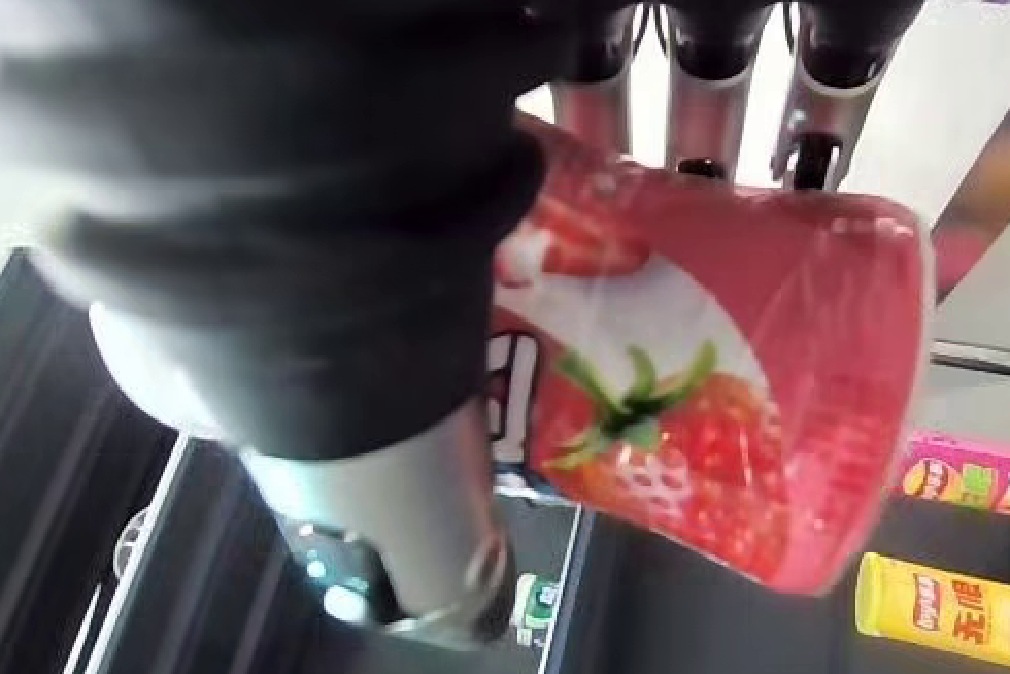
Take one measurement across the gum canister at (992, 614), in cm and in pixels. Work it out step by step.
True size ~ 6.8 cm
Opposite edges: (982, 659), (999, 584)
Size in the image = sqrt((999 - 982)**2 + (659 - 584)**2) = 77 px
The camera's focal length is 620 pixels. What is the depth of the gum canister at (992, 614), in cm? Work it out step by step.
Depth = focal length * true size / size in the image = 620 * 6.8 / 77 = 54.8 cm
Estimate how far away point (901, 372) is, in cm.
8.7
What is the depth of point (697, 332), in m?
0.091
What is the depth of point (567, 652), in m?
0.614
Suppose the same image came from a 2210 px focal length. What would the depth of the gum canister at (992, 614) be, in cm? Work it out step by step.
Depth = focal length * true size / size in the image = 2210 * 6.8 / 77 = 195.2 cm
